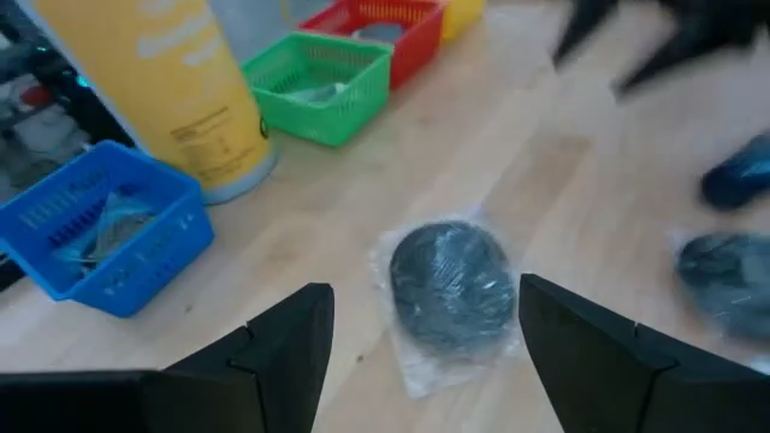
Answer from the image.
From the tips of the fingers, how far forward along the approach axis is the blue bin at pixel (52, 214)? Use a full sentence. The forward offset of the blue bin at pixel (52, 214) from the gripper's fingertips along the tool axis is 0.223 m.
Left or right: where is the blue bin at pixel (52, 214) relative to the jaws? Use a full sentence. To bring the tool in line with the blue bin at pixel (52, 214), nudge it left.
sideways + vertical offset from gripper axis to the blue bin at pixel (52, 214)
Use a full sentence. In the end effector's frame, pointing the fingers straight at the blue bin at pixel (52, 214) calls for a shift of 0.307 m left and 0.055 m down.
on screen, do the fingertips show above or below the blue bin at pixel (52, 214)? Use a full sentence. In the image, the fingertips are below the blue bin at pixel (52, 214).
